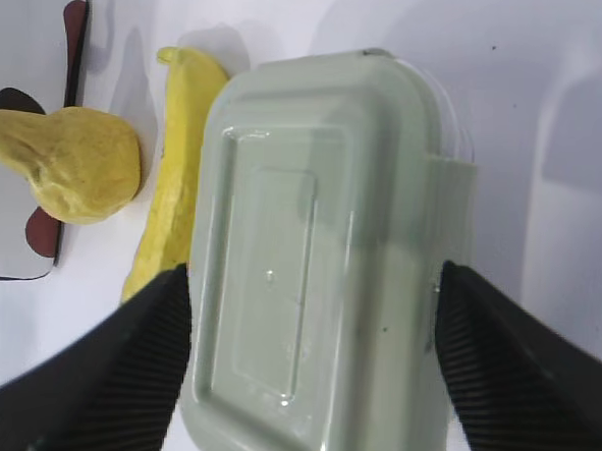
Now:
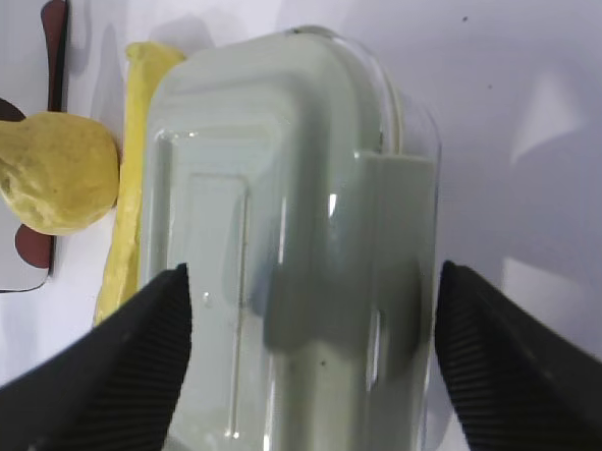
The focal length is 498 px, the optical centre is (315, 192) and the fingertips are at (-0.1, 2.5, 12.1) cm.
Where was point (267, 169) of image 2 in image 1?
[337, 166]
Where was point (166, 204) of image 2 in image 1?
[228, 193]
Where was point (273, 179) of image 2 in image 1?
[344, 175]
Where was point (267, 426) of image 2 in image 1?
[331, 380]
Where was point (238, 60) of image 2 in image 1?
[311, 73]
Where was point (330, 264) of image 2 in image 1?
[396, 247]
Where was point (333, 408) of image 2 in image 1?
[392, 366]
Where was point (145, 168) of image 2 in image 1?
[193, 162]
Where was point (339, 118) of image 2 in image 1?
[409, 127]
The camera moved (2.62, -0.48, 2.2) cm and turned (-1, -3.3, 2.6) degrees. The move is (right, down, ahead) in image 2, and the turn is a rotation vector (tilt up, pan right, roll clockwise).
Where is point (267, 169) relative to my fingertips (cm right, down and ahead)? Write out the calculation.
In image 1: (337, 166)
Lens distortion: small
With the camera's turn undone = (337, 166) rotated by (1, 3.3, -2.6) degrees = (364, 156)
Shift in x = 364 - 267 = 97 px
Pixels from centre = 364 - 315 = 49 px
Depth = (focal length * move right - pixels from centre * move ahead) / shift = (498 * 2.62 - 49 * 2.2) / 97 = (1304.76 - 107.8) / 97 = 1196.96 / 97 = 12.3 cm
Right of the camera = (x - centre x) * depth / focal length = (267 - 315) * 12.3 / 498 = -1.2 cm
Down from the camera = (y - centre y) * depth / focal length = (169 - 192) * 12.3 / 498 = -0.6 cm
Offset = (right, down, depth) - fingertips = (-1.2, -0.6, 12.3) - (-0.1, 2.5, 12.1) = (-1.1, -3.1, 0.2) cm
Between the fingers? no
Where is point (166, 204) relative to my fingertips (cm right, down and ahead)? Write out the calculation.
In image 1: (228, 193)
Lens distortion: small
With the camera's turn undone = (228, 193) rotated by (1, 3.3, -2.6) degrees = (257, 188)
Shift in x = 257 - 166 = 91 px
Pixels from centre = 257 - 315 = -58 px
Depth = (focal length * move right - pixels from centre * move ahead) / shift = (498 * 2.62 - (-58) * 2.2) / 91 = (1304.76 - (-127.6)) / 91 = 1432.36 / 91 = 15.7 cm
Right of the camera = (x - centre x) * depth / focal length = (166 - 315) * 15.7 / 498 = -4.7 cm
Down from the camera = (y - centre y) * depth / focal length = (204 - 192) * 15.7 / 498 = 0.4 cm
Offset = (right, down, depth) - fingertips = (-4.7, 0.4, 15.7) - (-0.1, 2.5, 12.1) = (-4.6, -2.1, 3.6) cm
Between the fingers? no
